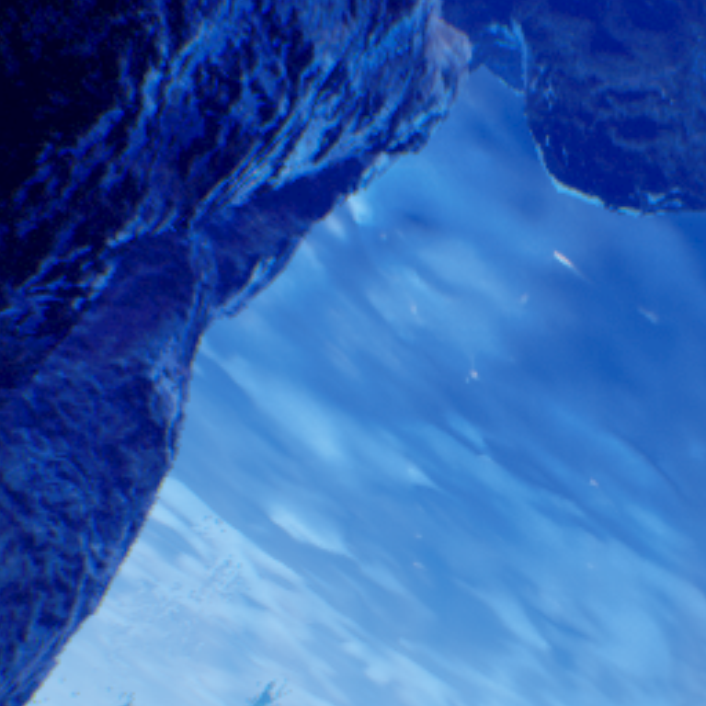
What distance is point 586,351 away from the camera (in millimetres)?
11621

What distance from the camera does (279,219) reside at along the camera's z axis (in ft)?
18.5

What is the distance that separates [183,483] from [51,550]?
17.4m

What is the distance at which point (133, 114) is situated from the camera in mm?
3057

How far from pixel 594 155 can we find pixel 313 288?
7.88m

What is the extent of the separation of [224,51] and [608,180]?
12.4 feet

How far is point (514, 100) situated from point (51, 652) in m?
7.47

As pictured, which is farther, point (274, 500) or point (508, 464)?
point (274, 500)

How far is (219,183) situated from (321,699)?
88.9 feet

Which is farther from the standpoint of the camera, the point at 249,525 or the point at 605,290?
the point at 249,525

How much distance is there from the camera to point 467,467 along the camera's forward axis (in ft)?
48.8

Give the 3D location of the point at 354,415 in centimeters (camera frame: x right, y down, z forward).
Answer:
(9, 115, 1563)

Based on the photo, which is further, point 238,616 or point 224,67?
point 238,616

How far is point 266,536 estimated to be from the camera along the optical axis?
21.1 meters

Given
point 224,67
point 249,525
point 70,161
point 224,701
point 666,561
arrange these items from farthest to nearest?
point 224,701
point 249,525
point 666,561
point 224,67
point 70,161

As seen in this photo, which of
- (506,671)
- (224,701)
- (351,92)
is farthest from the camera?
(224,701)

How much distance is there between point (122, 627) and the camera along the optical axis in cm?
3305

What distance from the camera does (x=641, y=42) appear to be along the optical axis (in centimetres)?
624

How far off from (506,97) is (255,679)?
24.9 metres

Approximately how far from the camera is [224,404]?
58.1ft

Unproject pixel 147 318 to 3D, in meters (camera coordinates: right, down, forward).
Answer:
(-1.00, -0.12, 5.00)

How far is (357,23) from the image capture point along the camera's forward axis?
3926mm

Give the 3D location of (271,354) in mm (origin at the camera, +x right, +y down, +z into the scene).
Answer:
(-1242, 146, 15710)
